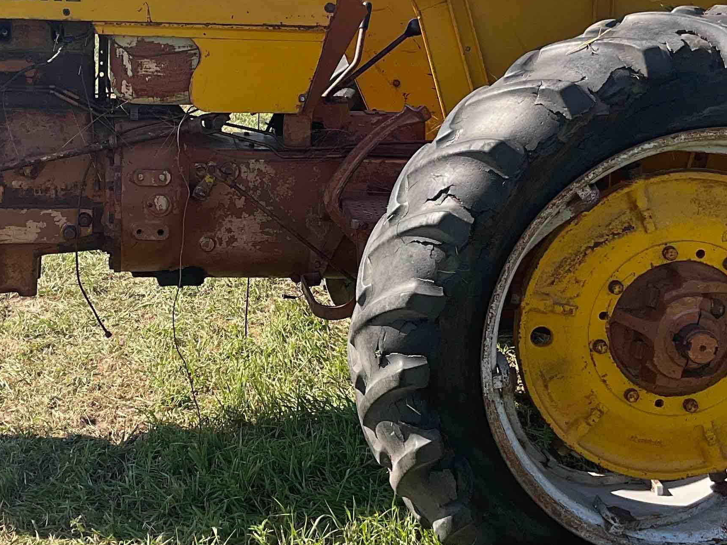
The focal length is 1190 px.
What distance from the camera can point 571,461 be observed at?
304 centimetres

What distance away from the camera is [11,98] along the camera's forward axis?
3.20 m

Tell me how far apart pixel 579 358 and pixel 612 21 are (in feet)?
2.67

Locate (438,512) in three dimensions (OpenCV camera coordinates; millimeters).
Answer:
(161, 527, 2703)

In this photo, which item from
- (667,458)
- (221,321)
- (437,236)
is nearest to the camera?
(437,236)

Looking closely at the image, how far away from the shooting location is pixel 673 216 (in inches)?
113

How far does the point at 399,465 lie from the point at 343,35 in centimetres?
132

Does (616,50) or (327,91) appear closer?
(616,50)

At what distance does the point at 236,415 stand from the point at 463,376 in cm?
131

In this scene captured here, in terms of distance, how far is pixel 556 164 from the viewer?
2603 mm

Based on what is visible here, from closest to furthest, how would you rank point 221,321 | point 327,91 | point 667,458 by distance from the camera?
point 667,458 → point 327,91 → point 221,321

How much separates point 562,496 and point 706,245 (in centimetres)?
68

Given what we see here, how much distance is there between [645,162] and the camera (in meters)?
2.92

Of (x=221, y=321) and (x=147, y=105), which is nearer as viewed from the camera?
(x=147, y=105)

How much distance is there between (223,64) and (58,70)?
474 mm

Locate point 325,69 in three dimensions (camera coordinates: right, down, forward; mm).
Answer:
(-108, -579, 3362)

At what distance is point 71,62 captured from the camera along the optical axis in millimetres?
3219

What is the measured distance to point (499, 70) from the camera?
3.11 m

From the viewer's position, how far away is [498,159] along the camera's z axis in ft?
8.36

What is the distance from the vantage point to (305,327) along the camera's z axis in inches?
179

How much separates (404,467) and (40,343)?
2235 millimetres

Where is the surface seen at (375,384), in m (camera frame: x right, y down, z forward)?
(0.02, 0.24, 2.59)

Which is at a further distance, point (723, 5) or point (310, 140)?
point (310, 140)
